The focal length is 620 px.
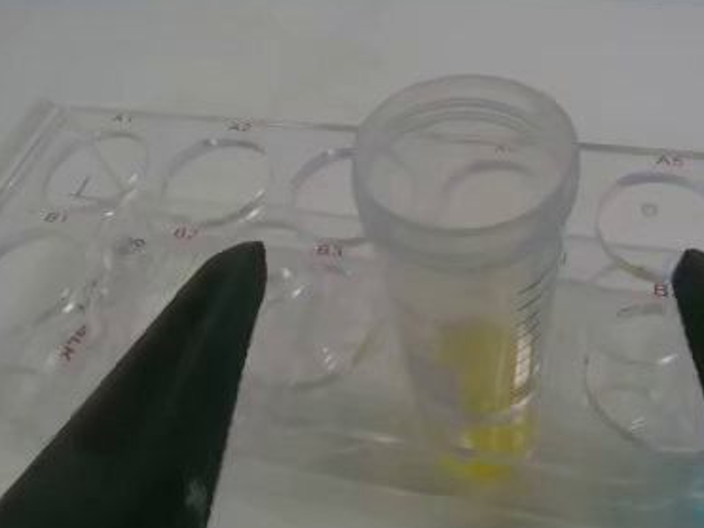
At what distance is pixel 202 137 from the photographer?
11.17 inches

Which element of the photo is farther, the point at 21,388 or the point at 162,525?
the point at 21,388

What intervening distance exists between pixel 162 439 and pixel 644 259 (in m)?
0.176

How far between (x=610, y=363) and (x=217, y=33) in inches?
10.04

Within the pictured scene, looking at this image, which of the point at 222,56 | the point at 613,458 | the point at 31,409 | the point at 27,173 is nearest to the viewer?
the point at 613,458

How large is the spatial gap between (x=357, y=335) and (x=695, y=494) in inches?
4.38

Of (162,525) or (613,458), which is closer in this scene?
(162,525)

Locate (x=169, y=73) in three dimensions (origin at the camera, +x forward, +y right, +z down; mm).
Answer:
(315, -87, -92)

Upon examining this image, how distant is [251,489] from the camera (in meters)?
0.187

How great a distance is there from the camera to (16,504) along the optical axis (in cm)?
7.8

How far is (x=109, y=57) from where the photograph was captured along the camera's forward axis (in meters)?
0.331

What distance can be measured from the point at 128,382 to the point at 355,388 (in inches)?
4.20

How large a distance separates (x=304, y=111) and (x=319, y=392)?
14.0cm

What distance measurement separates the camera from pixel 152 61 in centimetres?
32.3

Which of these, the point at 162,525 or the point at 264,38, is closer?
the point at 162,525

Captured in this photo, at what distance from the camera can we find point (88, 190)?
27.7 centimetres

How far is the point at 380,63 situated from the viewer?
29.4 cm

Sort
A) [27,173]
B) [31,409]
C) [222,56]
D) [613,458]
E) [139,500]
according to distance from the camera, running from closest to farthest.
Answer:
[139,500] < [613,458] < [31,409] < [27,173] < [222,56]

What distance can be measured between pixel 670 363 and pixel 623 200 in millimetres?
72

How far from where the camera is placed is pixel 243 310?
0.387 ft

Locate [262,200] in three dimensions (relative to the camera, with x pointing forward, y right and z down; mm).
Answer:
(256, -35, -25)

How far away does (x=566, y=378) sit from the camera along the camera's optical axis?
0.183 metres

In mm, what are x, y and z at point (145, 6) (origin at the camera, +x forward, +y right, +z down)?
(353, -111, -139)
